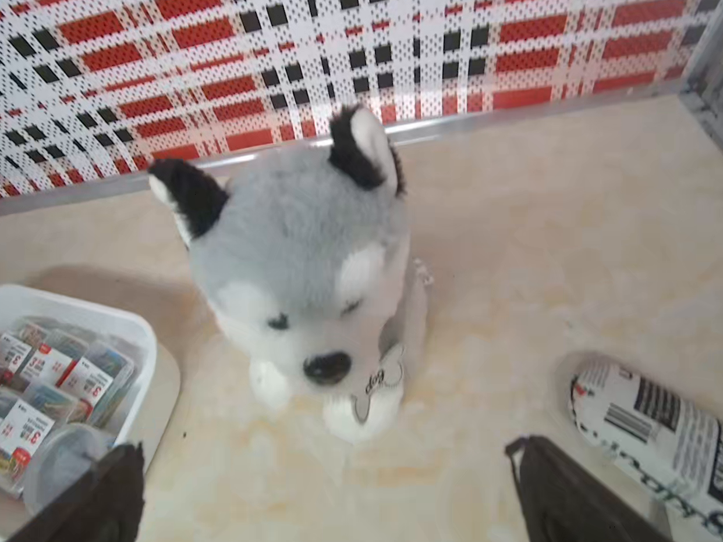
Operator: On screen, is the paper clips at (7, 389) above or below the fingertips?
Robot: above
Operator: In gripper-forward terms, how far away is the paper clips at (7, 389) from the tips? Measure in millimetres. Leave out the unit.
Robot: 204
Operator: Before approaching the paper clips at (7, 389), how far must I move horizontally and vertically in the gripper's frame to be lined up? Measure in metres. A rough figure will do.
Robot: 0.30 to the left, 0.18 down
